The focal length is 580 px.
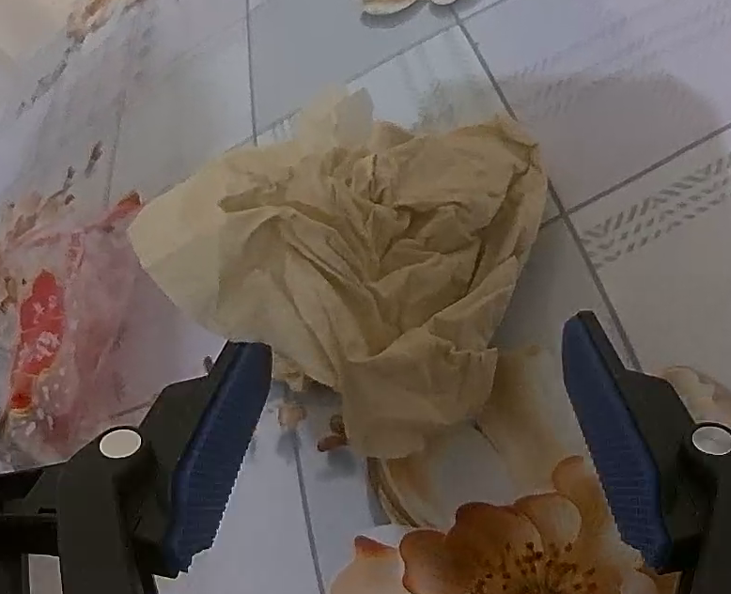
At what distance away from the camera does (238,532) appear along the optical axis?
0.549 feet

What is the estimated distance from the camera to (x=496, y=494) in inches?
5.28

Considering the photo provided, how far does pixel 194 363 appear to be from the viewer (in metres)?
0.203

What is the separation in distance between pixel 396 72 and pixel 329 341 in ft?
0.384

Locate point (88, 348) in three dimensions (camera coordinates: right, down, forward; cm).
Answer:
(-12.3, 2.7, 23.8)

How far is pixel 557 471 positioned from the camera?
0.422 ft

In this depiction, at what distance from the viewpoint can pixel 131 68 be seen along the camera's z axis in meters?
0.330

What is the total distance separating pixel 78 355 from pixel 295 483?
13.5cm

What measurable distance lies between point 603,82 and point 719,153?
0.152 feet

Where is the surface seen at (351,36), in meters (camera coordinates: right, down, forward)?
(-0.007, -0.111, 0.231)

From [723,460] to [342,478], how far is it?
10.8 cm

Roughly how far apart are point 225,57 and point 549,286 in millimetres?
212

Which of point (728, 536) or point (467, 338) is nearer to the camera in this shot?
point (728, 536)

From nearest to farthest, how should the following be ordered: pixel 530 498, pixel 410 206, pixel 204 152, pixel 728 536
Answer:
1. pixel 728 536
2. pixel 530 498
3. pixel 410 206
4. pixel 204 152

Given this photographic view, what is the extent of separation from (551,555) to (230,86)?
0.782 ft

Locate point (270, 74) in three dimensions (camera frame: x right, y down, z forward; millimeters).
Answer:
(-45, -99, 248)

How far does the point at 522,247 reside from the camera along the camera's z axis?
0.145 metres

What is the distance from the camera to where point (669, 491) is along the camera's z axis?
0.070 metres

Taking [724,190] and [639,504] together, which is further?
[724,190]

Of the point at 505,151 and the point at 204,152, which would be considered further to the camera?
the point at 204,152

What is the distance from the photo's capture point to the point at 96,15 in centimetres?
41.3

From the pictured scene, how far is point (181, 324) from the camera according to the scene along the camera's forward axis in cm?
21.4

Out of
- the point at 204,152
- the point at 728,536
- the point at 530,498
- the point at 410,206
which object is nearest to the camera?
the point at 728,536
